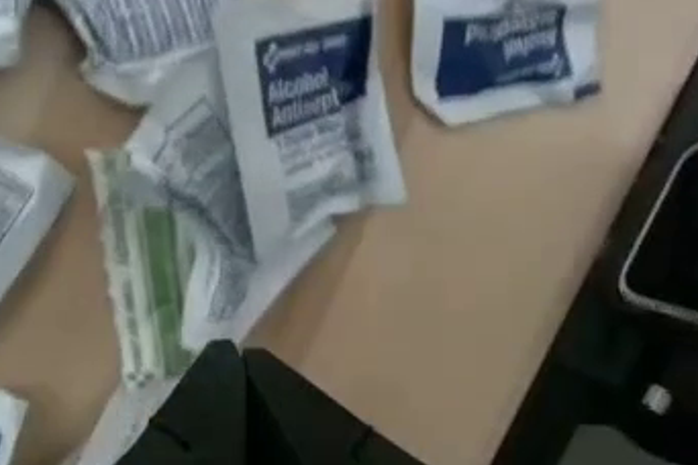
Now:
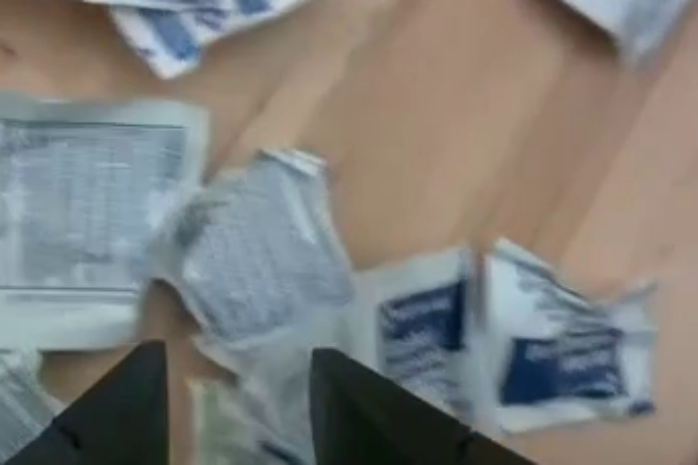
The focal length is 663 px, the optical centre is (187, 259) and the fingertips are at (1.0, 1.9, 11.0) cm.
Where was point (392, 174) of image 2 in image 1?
out of view
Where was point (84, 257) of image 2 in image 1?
out of view
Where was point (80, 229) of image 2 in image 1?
out of view
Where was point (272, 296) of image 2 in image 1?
[168, 13]
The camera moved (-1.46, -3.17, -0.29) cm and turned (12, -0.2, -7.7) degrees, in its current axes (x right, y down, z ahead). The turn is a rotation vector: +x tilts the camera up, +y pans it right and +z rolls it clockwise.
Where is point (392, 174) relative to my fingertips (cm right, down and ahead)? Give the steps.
In image 1: out of view, so can't triangulate
Depth by eye: about 14.9 cm
Right of the camera = (x - centre x) * depth / focal length = (392 - 187) * 14.9 / 663 = 4.6 cm
Down from the camera = (y - centre y) * depth / focal length = (174 - 259) * 14.9 / 663 = -1.9 cm
Offset = (right, down, depth) - fingertips = (4.6, -1.9, 14.9) - (1.0, 1.9, 11.0) = (3.6, -3.8, 3.9) cm
Would the fingertips close on that exact spot? no
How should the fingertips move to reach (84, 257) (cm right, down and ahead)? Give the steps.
In image 1: out of view, so can't triangulate
Depth by eye: about 12.7 cm
Right of the camera = (x - centre x) * depth / focal length = (84 - 187) * 12.7 / 663 = -2.0 cm
Down from the camera = (y - centre y) * depth / focal length = (257 - 259) * 12.7 / 663 = 0.0 cm
Offset = (right, down, depth) - fingertips = (-2.0, 0.0, 12.7) - (1.0, 1.9, 11.0) = (-3.0, -1.9, 1.7) cm
Would the fingertips close on that exact spot? no
